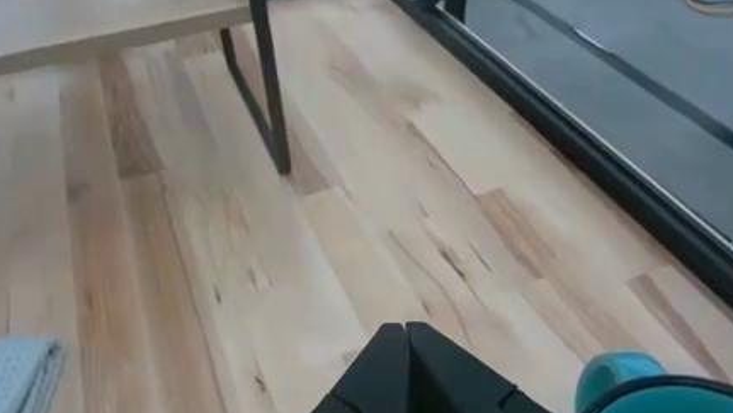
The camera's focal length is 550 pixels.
- How much distance separates the camera from the spot at pixel column 315, row 43? Give it in centimeters.
= 63.0
- From the camera, how far is the spot at pixel column 434, row 187? Give it in centimeters.
= 45.2
- How much distance separates the camera from the spot at pixel column 638, row 250? Give it in centimeters.
= 40.0
- For my depth test, please say which of the spot at pixel column 392, row 230 and the spot at pixel column 9, row 70 is the farther object.
= spot at pixel column 392, row 230
- Find the distance between the spot at pixel column 662, row 243 and the camera. Give it in centimeters.
= 40.4
- What's the range from the camera to the spot at pixel column 357, row 164? Give it in centimeters.
= 47.5
- Report the point-to-point distance between the spot at pixel column 392, row 230 and the spot at pixel column 315, row 43. Give it in centimeters.
= 30.1
